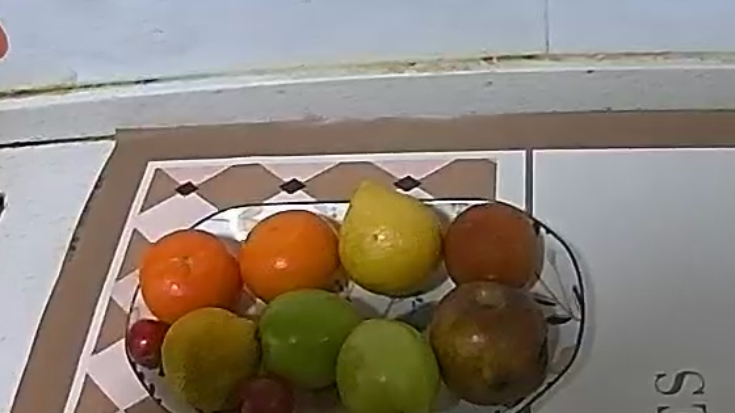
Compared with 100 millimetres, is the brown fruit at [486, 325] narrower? yes
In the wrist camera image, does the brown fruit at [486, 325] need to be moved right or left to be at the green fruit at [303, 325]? left
